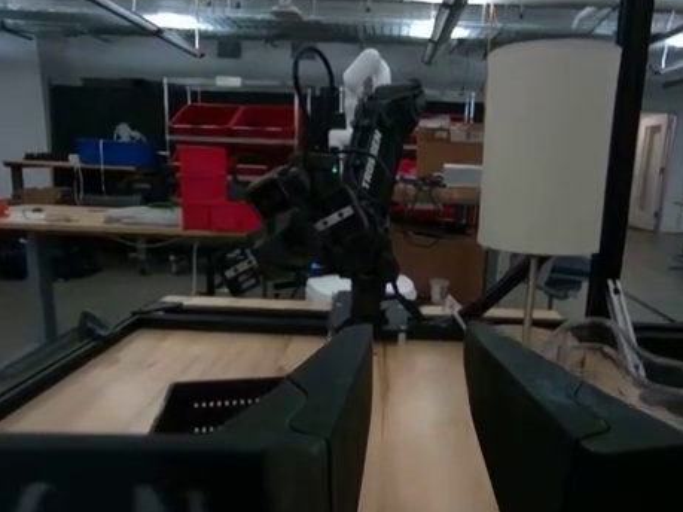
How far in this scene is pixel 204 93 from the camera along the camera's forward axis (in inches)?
192.63

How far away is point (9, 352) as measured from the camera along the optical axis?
268.8 centimetres

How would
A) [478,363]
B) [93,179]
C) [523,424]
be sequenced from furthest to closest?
[93,179]
[478,363]
[523,424]

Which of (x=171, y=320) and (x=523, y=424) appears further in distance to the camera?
(x=171, y=320)

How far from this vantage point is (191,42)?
16.805ft

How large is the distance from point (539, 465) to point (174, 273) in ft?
13.75

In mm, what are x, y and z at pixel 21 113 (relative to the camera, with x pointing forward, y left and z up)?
(5127, 3204, 1428)

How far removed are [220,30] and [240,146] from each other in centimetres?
195.0

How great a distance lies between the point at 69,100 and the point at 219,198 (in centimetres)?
376.8

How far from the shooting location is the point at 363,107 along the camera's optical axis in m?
0.73

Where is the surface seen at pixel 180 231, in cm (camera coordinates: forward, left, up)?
(208.8, 66.9, 10.2)

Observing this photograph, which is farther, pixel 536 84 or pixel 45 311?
pixel 45 311

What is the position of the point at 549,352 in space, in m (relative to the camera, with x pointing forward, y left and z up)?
(0.611, -0.275, -0.127)

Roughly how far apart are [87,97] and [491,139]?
17.235ft

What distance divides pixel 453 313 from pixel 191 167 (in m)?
1.60

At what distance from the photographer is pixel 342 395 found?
0.227 ft

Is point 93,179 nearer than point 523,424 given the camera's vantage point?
No

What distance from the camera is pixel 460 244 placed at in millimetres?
2282

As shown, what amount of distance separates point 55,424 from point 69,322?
9.084 ft

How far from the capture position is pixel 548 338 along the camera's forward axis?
0.66m

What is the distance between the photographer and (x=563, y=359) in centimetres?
60.0

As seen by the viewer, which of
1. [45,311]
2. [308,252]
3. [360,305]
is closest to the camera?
[308,252]

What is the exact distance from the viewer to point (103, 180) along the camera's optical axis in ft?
12.06
